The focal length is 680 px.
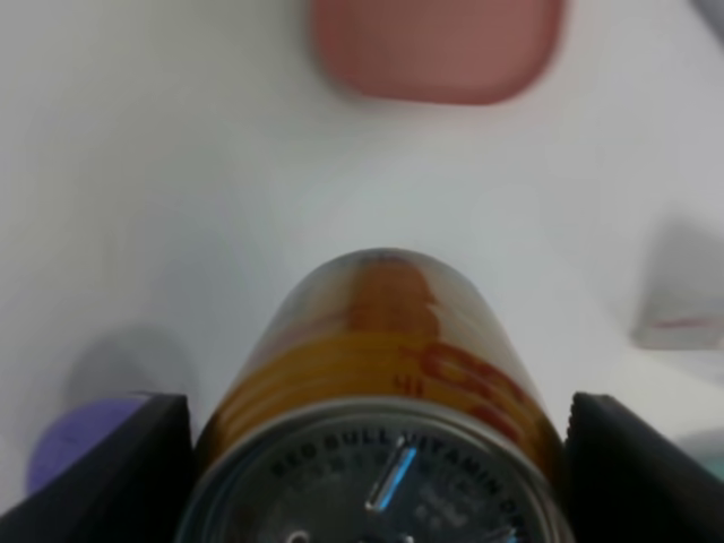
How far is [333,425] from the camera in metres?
0.088

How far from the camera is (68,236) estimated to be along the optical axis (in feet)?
1.165

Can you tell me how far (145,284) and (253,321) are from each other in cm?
6.0

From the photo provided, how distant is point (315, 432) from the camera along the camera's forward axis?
89mm

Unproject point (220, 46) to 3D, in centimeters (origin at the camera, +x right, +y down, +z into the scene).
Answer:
(-7.3, -12.0, 35.9)

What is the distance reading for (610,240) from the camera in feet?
1.242

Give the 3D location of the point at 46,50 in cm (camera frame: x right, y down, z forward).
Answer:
(-16.0, -11.5, 35.2)

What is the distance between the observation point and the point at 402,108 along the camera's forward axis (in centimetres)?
36.7

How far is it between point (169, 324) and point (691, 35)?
32.4 centimetres

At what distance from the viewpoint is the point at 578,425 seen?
0.118 metres

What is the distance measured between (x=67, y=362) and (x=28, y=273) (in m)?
0.050

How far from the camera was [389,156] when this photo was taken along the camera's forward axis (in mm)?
368

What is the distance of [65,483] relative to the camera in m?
0.082

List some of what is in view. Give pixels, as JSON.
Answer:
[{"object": "can", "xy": [380, 385]}]

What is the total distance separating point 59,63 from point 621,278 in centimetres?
32.0
